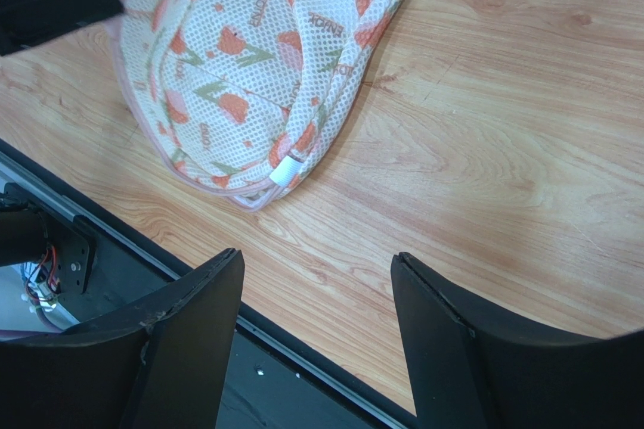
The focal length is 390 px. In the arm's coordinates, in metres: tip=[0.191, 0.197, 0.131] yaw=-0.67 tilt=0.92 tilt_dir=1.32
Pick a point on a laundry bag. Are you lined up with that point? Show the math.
Laundry bag: at (241, 69)
Going straight down, the gripper lands at: (405, 227)
Offset right in the image ~ -0.105 m
Offset up in the image ~ 0.110 m
Image right, in the arm's axes = (cos(yaw), sin(yaw)) = (cos(-0.67), sin(-0.67)) = (0.784, -0.621)
Image up, in the arm's axes = (-sin(yaw), cos(yaw)) = (0.621, 0.784)
Move = offset right * image right + offset up * image up = -0.105 * (0.784, -0.621) + 0.110 * (0.621, 0.784) = (-0.014, 0.151) m
Goal = tip + move = (0.191, 0.197) + (-0.014, 0.151) = (0.177, 0.348) m
Distance to move = sqrt((-0.014)**2 + 0.151**2) = 0.152 m
Lined up (within 0.02 m)? 0.152 >= 0.02, so no
